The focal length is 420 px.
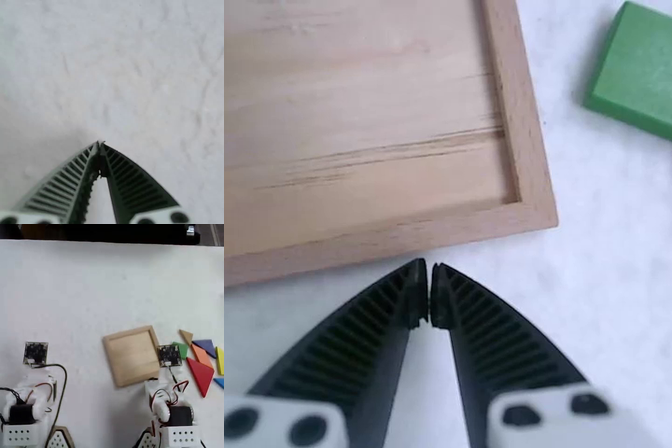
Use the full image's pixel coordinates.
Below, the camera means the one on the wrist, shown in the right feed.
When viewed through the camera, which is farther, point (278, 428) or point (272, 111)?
point (272, 111)

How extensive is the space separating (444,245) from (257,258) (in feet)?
0.191

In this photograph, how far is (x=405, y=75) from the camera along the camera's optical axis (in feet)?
0.457

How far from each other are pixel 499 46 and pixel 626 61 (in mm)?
40

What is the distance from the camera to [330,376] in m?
0.087

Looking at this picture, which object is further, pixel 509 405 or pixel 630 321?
pixel 630 321

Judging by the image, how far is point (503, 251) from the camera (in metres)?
0.133

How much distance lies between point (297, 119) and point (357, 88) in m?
0.022

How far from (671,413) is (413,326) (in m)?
0.085

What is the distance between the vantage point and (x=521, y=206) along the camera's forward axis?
0.134m

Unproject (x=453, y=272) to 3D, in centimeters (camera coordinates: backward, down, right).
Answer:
(-12.2, 1.4, 0.1)

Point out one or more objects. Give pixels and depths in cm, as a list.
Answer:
- green square (656, 70): 12.9 cm

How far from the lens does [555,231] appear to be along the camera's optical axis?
0.439 feet

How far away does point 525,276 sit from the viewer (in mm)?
132

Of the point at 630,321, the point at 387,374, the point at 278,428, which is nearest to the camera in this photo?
the point at 278,428

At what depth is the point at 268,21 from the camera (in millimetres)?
140

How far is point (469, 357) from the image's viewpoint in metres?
0.091

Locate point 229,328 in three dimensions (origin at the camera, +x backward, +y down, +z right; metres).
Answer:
(-0.132, 0.032, -0.068)
